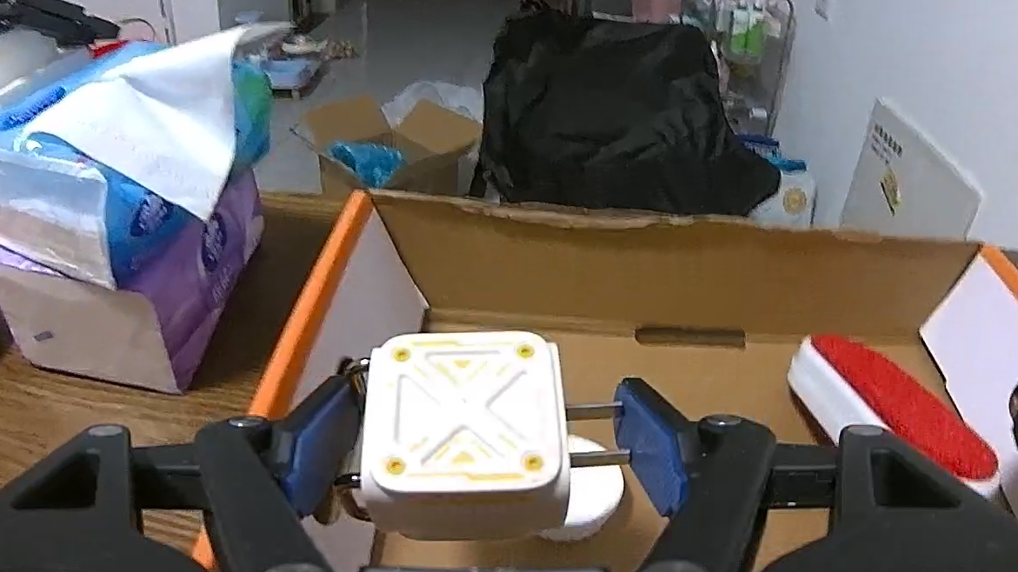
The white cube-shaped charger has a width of 1.5 inches.
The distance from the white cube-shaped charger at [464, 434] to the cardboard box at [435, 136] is 64.1 inches.
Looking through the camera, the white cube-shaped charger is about 4.7 inches away.
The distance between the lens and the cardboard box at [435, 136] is 67.6 inches.
